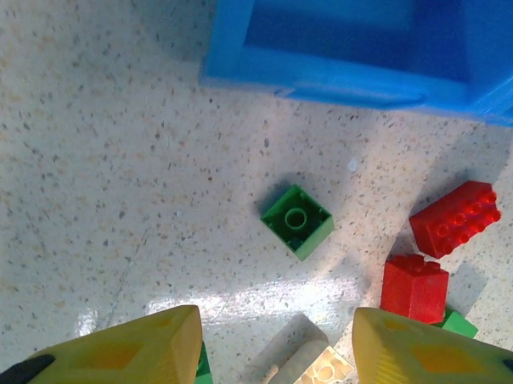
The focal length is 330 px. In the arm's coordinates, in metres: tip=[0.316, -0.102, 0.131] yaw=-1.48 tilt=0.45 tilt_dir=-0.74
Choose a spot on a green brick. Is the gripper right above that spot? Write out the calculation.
Green brick: pixel (296, 220)
Where the gripper would land: (211, 227)
Error right in the image ≈ 0.050 m
Error up in the image ≈ 0.005 m
Image right, in the arm's axes = (cos(yaw), sin(yaw)) = (cos(-1.48), sin(-1.48)) = (0.091, -0.996)
Image up, in the arm's axes = (-sin(yaw), cos(yaw)) = (0.996, 0.091)
Move = error right × image right + error up × image up = 0.050 × (0.091, -0.996) + 0.005 × (0.996, 0.091) = (0.010, -0.049) m
Goal = tip + move = (0.316, -0.102) + (0.010, -0.049) = (0.326, -0.151) m
Distance to move = √(0.010² + (-0.049)²) = 0.050 m
Lined up (within 0.02 m)? 0.050 ≥ 0.02, so no
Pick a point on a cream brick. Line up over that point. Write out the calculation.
Cream brick: pixel (310, 376)
Where the gripper would land: (211, 227)
Error right in the image ≈ 0.060 m
Error up in the image ≈ -0.104 m
Image right, in the arm's axes = (cos(yaw), sin(yaw)) = (cos(-1.48), sin(-1.48)) = (0.091, -0.996)
Image up, in the arm's axes = (-sin(yaw), cos(yaw)) = (0.996, 0.091)
Move = error right × image right + error up × image up = 0.060 × (0.091, -0.996) + (-0.104) × (0.996, 0.091) = (-0.098, -0.069) m
Goal = tip + move = (0.316, -0.102) + (-0.098, -0.069) = (0.218, -0.171) m
Distance to move = √((-0.098)² + (-0.069)²) = 0.120 m
Lined up to begin with (within 0.02 m)? 0.120 ≥ 0.02, so no
